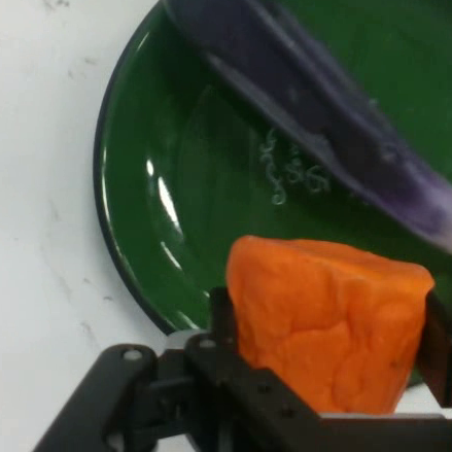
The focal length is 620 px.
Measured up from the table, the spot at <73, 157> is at 0.0 in.
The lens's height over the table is 12.4 in.
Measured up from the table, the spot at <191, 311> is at 0.7 in.
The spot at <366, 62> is 0.0 in above the table.
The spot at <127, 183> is 0.8 in above the table.
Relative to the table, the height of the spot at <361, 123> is 1.5 in.
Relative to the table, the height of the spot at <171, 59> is 0.7 in.
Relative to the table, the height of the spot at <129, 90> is 1.0 in.
